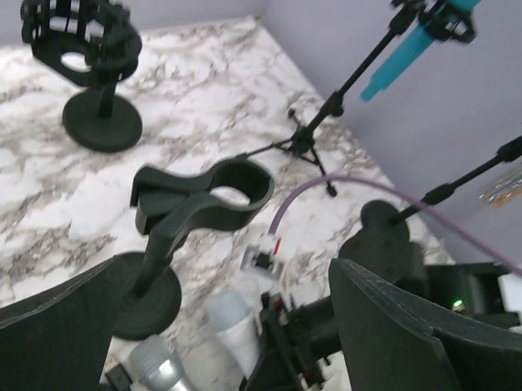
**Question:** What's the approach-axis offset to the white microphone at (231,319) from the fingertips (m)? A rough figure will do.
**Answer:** Around 0.08 m forward.

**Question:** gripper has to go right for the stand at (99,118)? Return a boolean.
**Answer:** false

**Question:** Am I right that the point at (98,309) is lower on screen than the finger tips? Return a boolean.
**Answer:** True.

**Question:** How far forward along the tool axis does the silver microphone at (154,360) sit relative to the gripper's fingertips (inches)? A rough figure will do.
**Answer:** 2 in ahead.

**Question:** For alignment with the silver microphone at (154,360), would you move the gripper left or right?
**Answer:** For the silver microphone at (154,360), it's left.

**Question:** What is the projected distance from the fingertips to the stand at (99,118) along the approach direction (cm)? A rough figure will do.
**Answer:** 36 cm.

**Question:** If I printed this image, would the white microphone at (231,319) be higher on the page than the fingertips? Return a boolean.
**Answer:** False.

